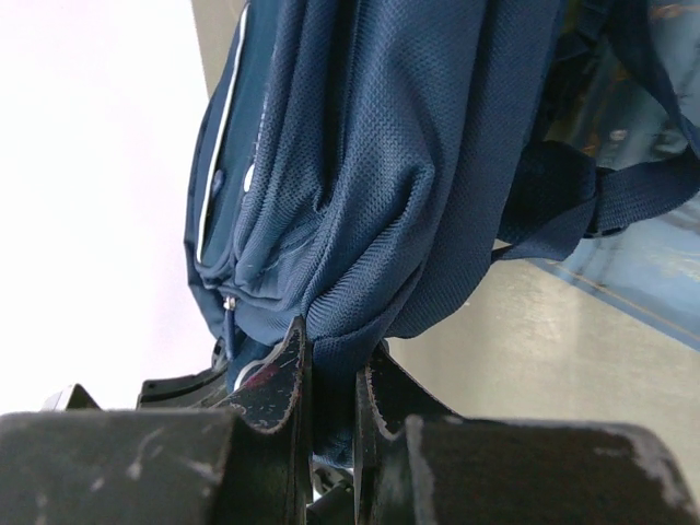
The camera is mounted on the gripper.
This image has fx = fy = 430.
* **greater camera distance (the point at [138, 46], the point at [430, 93]):** The point at [138, 46].
* **viewer distance to the point at [100, 420]:** 3.3 centimeters.
* **which farther the point at [128, 97] vs the point at [334, 20]:** The point at [128, 97].
* **lens-to-point at [664, 370] distance:** 24.2 centimeters.
* **the point at [85, 223] camera range:** 57.3 centimeters.
* **measured distance the point at [138, 46] to the point at [85, 223]:** 25.4 centimeters.
